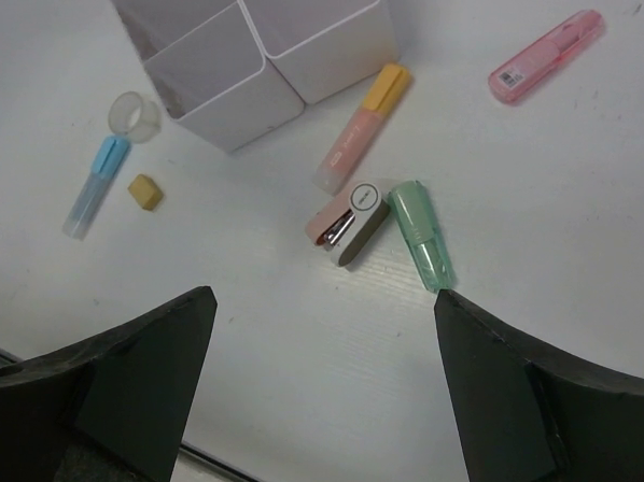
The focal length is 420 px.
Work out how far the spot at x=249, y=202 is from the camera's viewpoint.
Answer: Estimated at 382 millimeters.
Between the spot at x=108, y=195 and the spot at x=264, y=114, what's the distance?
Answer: Straight line: 210 millimeters.
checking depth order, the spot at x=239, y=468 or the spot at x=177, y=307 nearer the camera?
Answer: It looks like the spot at x=177, y=307 is nearer.
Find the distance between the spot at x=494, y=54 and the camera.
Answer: About 319 millimeters.
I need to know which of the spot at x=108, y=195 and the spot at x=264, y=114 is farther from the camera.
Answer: The farther one is the spot at x=108, y=195.
